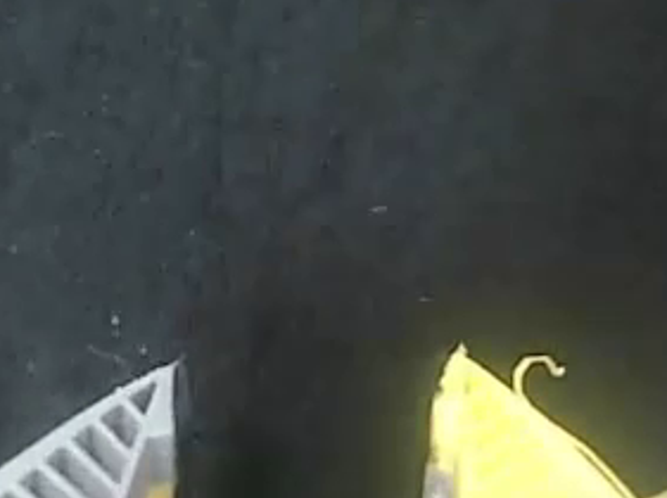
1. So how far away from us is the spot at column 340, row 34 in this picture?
5.6 inches.
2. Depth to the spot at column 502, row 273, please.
5.6 inches.
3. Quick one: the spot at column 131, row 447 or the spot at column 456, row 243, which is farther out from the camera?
The spot at column 456, row 243.
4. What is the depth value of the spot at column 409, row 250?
5.6 inches.
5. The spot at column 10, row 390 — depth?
5.3 inches.
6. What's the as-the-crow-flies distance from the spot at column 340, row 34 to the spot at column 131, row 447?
2.4 inches.
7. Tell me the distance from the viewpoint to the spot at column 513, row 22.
5.7 inches.
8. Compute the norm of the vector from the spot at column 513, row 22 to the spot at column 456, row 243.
1.2 inches.
